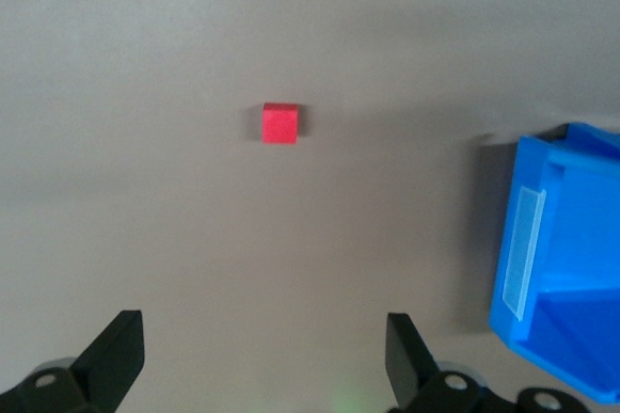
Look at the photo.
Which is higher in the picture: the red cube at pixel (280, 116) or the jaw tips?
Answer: In the picture, the red cube at pixel (280, 116) appears higher than the jaw tips.
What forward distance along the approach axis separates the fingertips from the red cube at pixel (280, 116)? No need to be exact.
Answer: About 0.25 metres, forward only.
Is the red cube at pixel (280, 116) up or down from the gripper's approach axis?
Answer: You'd move up.
